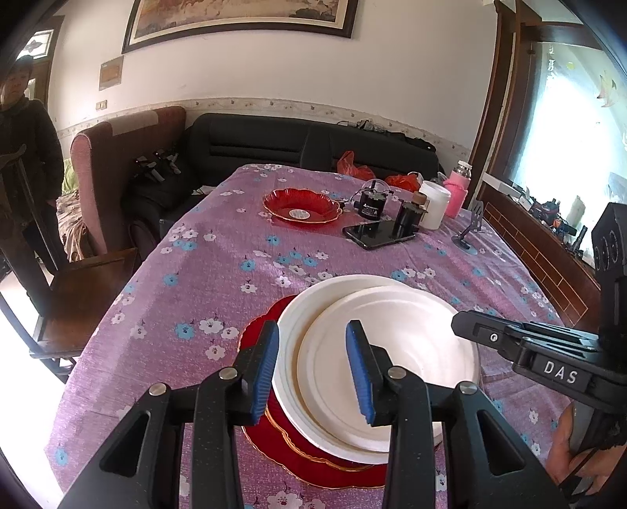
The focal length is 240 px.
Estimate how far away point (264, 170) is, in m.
0.681
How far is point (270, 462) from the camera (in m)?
0.147
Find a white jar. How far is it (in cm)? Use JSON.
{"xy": [438, 197], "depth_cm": 51.3}
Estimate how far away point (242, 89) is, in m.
1.357
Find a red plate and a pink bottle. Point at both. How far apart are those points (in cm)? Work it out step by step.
Red plate: pixel (299, 205), depth: about 52.3 cm
Pink bottle: pixel (458, 183), depth: about 60.6 cm
Difference in the image plane: about 48.6 cm
Depth difference = 60.6 - 52.3 = 8.3 cm
Total distance = sqrt(difference in the image plane^2 + depth difference^2) = sqrt(48.6^2 + 8.3^2) = 49.3 cm
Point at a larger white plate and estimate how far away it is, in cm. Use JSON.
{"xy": [406, 320], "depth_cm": 18.7}
